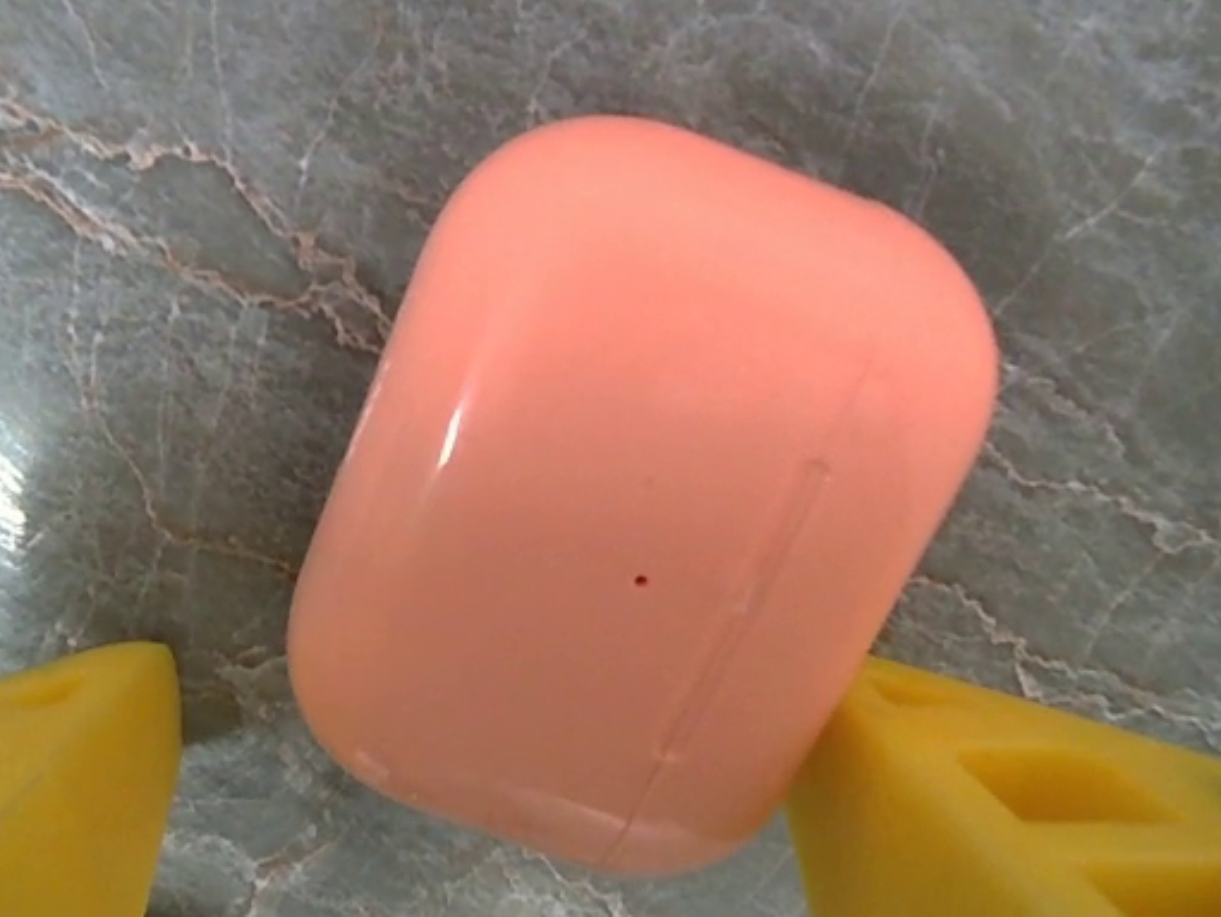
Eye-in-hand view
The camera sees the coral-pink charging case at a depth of 0.063 metres.
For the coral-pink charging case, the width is 0.041 metres.
